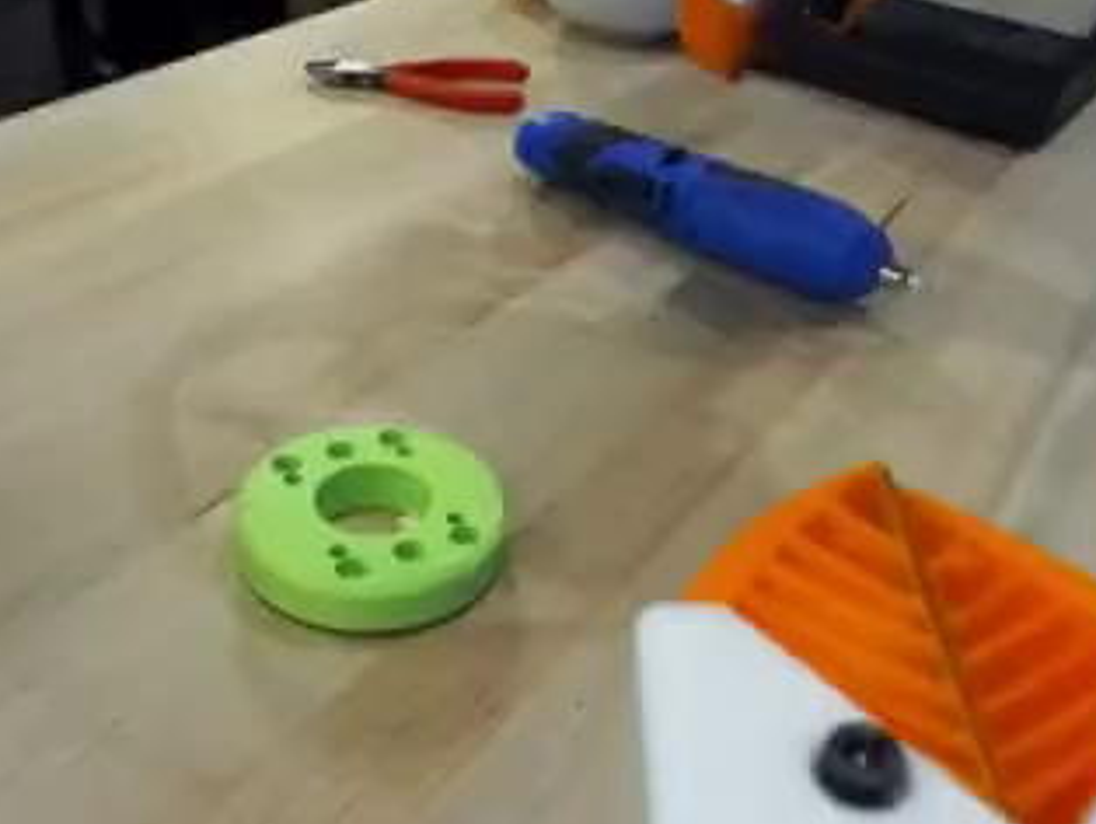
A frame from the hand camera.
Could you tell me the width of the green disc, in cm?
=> 8.5
